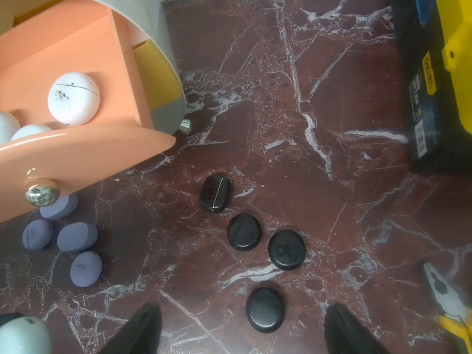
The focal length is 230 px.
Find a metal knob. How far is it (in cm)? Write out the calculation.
Position in the image: (42, 191)
Endpoints: (42, 179), (42, 206)
Size in the image = 206 - 179 = 27 px
True size ≈ 2.1 cm
Distance = focal length * true size / size in the image = 230 * 2.1 / 27 = 17.9 cm
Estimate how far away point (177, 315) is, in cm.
32.5
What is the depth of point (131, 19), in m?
0.22
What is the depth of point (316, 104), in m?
0.37
